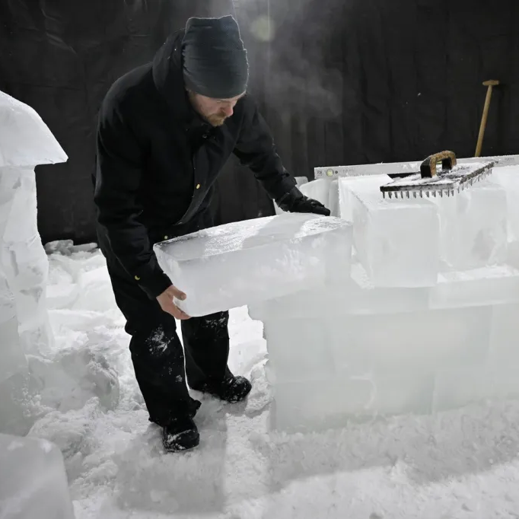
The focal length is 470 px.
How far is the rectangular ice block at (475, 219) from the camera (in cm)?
191.3
